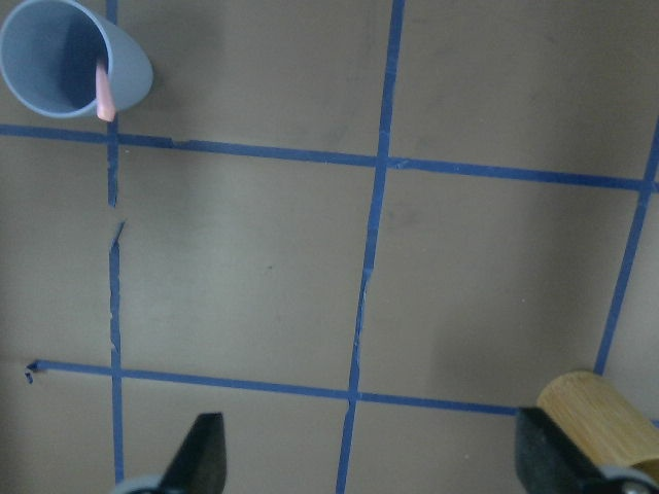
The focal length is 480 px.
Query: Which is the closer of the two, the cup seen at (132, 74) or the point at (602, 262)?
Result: I'd say the cup seen at (132, 74).
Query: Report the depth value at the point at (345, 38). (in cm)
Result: The depth is 40.8 cm.
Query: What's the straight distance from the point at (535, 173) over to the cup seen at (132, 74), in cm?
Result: Roughly 34.7 cm in a straight line.
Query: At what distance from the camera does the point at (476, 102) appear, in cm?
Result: About 41.6 cm.
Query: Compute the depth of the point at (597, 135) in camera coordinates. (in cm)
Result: About 41.9 cm from the camera.
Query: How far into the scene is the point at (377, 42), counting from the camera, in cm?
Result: The depth is 40.7 cm.
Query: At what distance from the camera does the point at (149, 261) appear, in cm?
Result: The depth is 46.5 cm.
